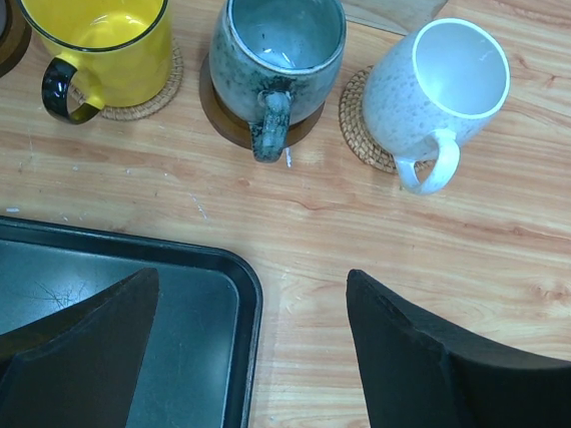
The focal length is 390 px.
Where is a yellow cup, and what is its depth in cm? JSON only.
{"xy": [108, 38], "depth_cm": 30.5}
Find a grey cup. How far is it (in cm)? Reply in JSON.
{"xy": [277, 40], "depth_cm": 32.3}
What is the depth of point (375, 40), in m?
0.372
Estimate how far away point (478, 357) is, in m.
0.068
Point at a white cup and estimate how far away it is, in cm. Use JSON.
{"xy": [438, 86], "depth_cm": 32.7}
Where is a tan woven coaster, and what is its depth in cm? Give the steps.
Position in the image: (361, 141)
Edge pixels: (351, 77), (372, 165)
Apparent size = √((372 − 351)² + (165 − 77)²) = 90 px
Actual size ≈ 8.5 cm
Distance = focal length × actual size ÷ apparent size = 390 × 8.5 ÷ 90 = 36.8 cm
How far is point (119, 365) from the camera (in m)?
0.111
